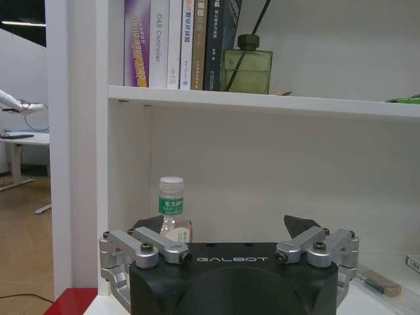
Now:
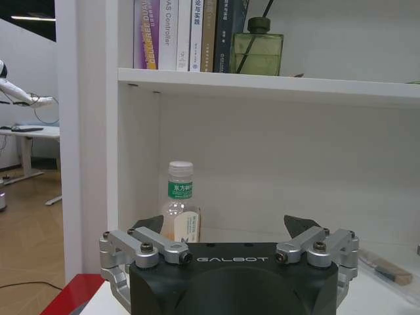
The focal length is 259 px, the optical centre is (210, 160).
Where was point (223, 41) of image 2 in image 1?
[213, 58]
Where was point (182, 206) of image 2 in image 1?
[173, 222]
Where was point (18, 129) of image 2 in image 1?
[8, 136]
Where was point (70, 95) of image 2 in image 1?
[60, 107]
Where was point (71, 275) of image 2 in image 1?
[60, 289]
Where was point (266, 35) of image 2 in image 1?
[255, 51]
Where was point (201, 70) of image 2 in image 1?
[192, 87]
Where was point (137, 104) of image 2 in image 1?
[128, 119]
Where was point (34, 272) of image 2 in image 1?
[22, 283]
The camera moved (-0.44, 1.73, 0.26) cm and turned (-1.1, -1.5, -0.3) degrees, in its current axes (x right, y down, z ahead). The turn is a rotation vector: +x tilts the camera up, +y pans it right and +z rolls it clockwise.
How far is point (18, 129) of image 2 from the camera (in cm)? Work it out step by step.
Match in image 1: (8, 136)
Lens distortion: small
Without the rotation = (8, 136) rotated by (1.1, 1.5, 0.3) degrees = (18, 130)
Disparity in y = 130 - 129 = 1 px, too small to triangulate
Depth ≈ 293.6 cm
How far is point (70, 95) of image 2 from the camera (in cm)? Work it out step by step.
Match in image 1: (60, 107)
Lens distortion: small
Without the rotation = (60, 107) rotated by (1.1, 1.5, 0.3) degrees = (69, 102)
Disparity in y = 102 - 95 = 7 px, too small to triangulate
Depth ≈ 63.1 cm
